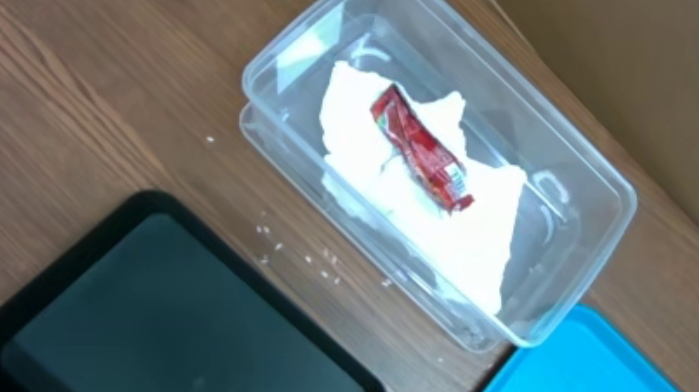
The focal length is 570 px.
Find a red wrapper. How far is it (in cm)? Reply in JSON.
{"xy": [436, 165], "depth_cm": 53.0}
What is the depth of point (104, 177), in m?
0.47
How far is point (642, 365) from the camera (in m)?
0.59
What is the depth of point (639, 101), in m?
0.59
